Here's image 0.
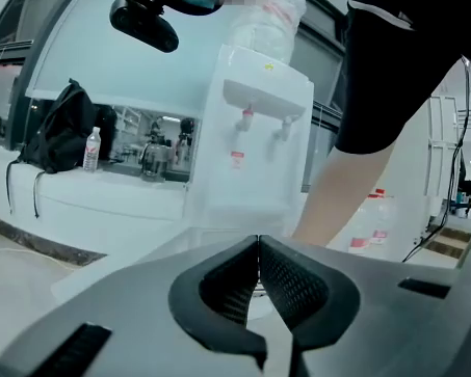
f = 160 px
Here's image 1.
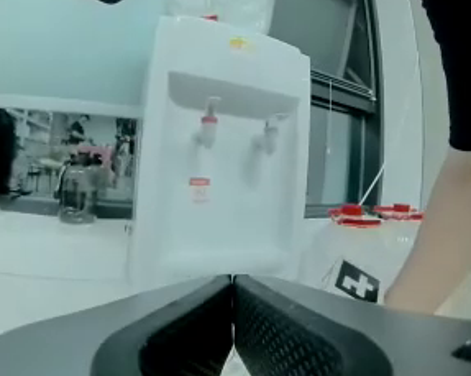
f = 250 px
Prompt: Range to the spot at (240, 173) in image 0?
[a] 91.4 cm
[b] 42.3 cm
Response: b

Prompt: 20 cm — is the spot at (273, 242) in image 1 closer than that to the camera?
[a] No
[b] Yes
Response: a

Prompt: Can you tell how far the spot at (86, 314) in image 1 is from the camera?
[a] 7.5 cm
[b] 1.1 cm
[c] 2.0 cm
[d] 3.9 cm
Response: a

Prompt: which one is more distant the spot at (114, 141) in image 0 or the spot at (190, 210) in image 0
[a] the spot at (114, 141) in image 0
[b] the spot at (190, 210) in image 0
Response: a

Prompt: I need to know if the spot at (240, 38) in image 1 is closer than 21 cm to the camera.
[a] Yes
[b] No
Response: b

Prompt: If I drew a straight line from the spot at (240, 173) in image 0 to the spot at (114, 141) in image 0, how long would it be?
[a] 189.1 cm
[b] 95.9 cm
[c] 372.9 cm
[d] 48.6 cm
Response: b

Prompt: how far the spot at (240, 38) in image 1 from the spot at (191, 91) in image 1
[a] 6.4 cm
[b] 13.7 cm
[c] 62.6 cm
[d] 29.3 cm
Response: b

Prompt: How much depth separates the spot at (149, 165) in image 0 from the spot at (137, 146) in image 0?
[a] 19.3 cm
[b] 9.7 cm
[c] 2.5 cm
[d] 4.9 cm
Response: a

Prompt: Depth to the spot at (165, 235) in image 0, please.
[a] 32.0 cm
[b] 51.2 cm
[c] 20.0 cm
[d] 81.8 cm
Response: a

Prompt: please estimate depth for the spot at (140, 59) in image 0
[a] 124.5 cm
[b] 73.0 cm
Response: b

